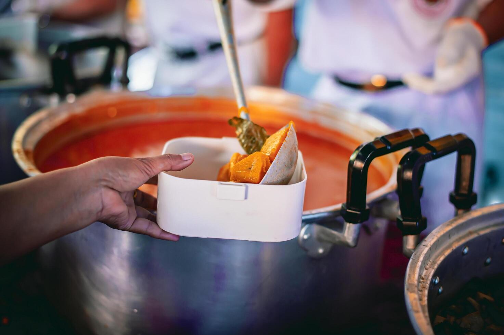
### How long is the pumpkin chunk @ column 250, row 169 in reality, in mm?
49

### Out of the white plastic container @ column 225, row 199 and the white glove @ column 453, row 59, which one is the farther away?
white glove

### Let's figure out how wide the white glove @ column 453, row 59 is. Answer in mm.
84

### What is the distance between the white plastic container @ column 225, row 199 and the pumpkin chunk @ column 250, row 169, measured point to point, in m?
0.044

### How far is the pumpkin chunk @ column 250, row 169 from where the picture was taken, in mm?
643

